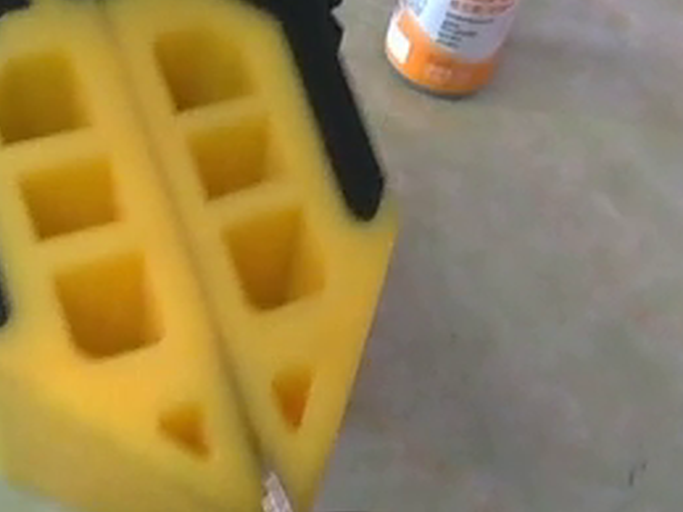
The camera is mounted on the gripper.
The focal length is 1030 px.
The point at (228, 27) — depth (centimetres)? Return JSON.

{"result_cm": 11.7}

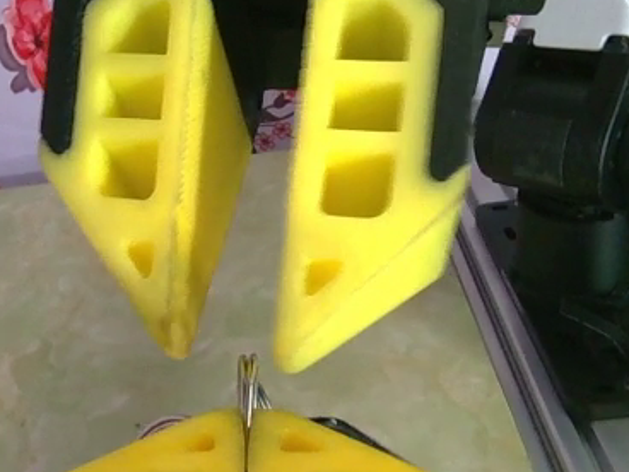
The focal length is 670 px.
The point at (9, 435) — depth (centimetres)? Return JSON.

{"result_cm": 37.6}

